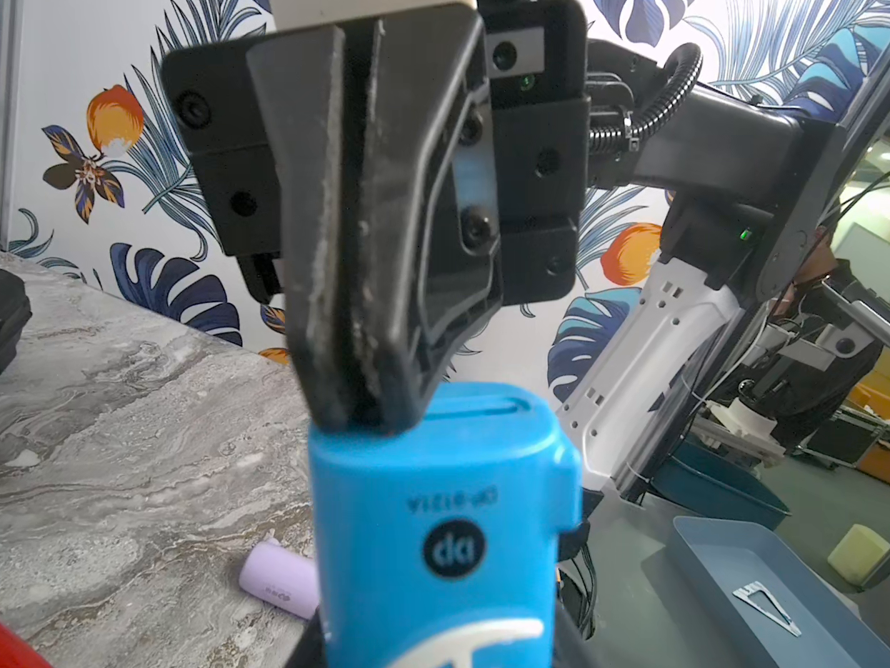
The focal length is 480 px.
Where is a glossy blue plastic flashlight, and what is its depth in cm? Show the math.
Pixel: (444, 507)
Edge pixels: (321, 595), (554, 595)
Size in the image = 554 - 321 = 233 px
True size ≈ 3.3 cm
Depth = focal length × true size / size in the image = 480 × 3.3 / 233 = 6.8 cm
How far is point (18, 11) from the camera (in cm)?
59.1
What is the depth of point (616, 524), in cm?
69.4
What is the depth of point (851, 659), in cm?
59.9
